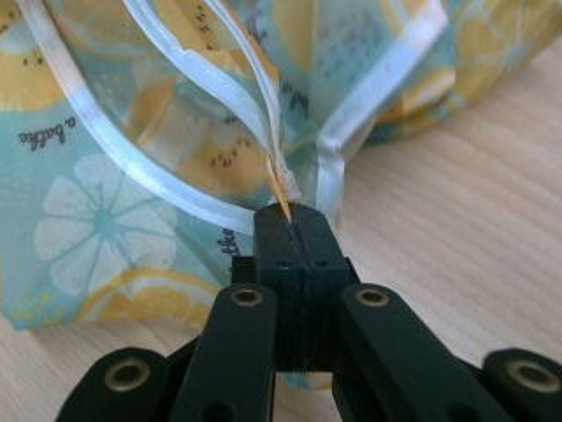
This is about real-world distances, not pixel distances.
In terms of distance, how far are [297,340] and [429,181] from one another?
0.278ft

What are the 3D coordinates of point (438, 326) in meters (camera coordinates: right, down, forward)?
(0.049, 0.036, 0.122)

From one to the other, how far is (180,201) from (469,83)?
4.36 inches

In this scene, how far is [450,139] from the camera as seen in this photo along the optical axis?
0.476 ft

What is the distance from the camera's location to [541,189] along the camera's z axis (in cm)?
14.1

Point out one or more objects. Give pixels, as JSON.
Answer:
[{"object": "white hem", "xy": [252, 111]}]

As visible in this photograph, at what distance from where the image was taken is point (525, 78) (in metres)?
0.157

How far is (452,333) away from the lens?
12.2cm

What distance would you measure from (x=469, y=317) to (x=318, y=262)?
0.233 ft

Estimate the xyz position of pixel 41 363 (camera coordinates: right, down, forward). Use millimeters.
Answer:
(-74, 47, 112)

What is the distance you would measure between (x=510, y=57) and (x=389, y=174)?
0.197ft

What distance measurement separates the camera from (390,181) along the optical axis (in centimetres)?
13.8

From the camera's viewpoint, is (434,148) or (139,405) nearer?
(139,405)

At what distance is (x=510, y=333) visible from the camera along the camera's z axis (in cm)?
12.3

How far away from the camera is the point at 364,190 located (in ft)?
0.445

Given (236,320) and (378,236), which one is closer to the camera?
(236,320)

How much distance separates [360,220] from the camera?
0.433 feet

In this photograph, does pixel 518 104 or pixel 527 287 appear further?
pixel 518 104
